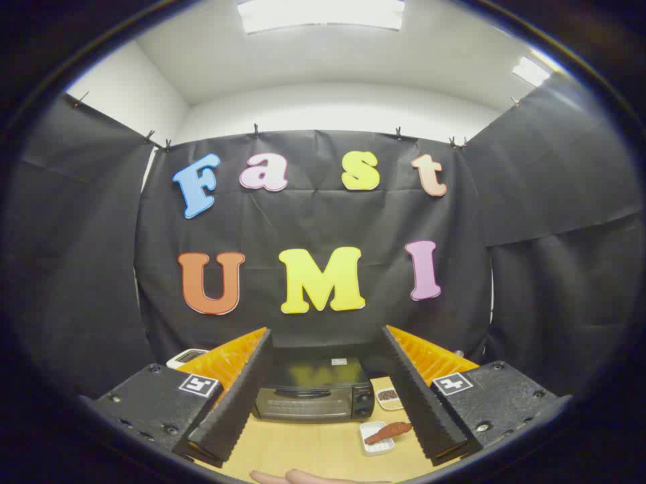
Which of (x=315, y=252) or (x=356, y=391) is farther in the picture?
(x=315, y=252)

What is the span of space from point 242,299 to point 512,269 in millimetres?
1270

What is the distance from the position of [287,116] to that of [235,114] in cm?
42.6

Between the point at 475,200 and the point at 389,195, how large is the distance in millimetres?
569

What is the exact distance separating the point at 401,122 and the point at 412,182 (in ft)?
2.011

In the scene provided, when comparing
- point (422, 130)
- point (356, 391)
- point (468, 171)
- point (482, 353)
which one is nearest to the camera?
point (356, 391)

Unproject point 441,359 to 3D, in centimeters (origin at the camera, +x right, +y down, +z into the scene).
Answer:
(6.2, 7.1, 8.5)

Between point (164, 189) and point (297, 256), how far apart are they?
2.698 ft

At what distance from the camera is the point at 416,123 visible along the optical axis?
1221mm

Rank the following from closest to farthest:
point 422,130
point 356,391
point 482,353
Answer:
point 356,391 → point 482,353 → point 422,130

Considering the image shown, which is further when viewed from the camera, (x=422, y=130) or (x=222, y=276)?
(x=422, y=130)

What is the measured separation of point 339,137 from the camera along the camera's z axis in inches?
42.53

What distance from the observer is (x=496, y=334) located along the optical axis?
2.491 feet

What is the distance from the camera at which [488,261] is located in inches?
36.80

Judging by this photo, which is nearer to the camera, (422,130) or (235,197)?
(235,197)

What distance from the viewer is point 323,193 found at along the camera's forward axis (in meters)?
0.977

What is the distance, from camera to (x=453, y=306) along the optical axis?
2.863ft

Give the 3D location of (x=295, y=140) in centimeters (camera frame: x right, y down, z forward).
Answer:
(-15.2, -62.8, 103.8)

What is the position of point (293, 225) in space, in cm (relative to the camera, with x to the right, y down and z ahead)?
(-12.8, -8.1, 92.4)

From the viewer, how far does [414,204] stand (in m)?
0.999

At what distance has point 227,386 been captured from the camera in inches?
2.68

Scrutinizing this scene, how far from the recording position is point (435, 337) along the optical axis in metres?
0.832

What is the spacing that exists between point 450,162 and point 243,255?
52.07 inches
